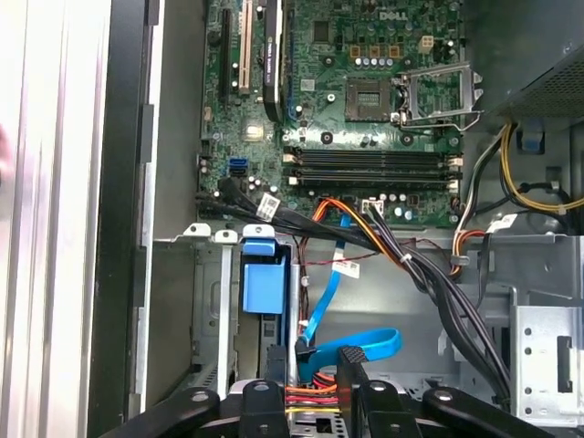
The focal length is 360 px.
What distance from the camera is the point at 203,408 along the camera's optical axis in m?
0.095

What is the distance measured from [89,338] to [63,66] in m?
0.285

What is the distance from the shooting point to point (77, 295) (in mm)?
362

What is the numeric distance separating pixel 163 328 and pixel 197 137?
0.172 m

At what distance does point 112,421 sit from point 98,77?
0.339 meters

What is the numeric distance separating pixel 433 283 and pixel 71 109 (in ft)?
1.273

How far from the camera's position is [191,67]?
0.313m

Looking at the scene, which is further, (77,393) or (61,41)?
(61,41)

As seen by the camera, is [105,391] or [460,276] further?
[460,276]

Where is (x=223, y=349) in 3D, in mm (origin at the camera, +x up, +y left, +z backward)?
(-69, 37, -199)

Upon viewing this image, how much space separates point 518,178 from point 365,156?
15.1 cm

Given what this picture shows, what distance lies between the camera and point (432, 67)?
34.0cm

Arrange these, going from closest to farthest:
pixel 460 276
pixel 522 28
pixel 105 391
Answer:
1. pixel 105 391
2. pixel 522 28
3. pixel 460 276

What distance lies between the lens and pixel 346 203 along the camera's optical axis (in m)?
0.309

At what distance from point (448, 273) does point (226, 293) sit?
223mm

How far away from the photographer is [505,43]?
0.276 metres

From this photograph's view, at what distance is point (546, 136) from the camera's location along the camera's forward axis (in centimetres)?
34.1

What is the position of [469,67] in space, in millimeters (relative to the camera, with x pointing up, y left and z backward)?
(137, -158, -316)

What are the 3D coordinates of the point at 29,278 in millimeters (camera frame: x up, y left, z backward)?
(-57, 265, -365)

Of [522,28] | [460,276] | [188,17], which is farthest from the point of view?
[460,276]

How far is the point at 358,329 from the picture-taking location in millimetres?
349

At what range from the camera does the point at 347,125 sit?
34.1 centimetres

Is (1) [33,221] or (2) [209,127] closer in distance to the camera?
(2) [209,127]
